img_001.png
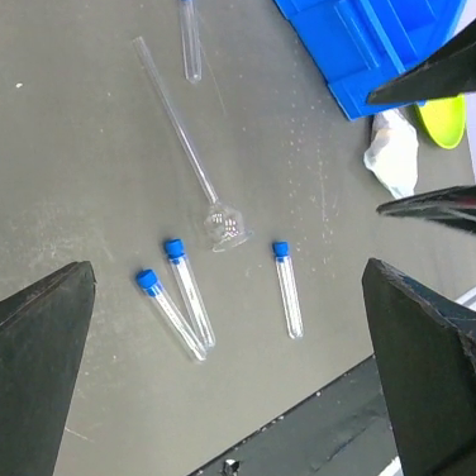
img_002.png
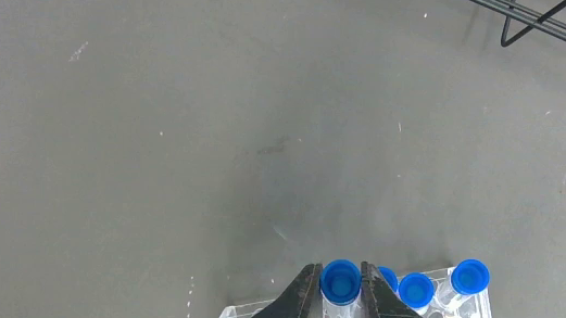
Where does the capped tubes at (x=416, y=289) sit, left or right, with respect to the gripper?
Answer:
right
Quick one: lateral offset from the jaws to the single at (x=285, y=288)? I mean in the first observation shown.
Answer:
right 5.4 centimetres
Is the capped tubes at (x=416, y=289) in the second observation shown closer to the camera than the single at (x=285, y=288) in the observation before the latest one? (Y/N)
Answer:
Y
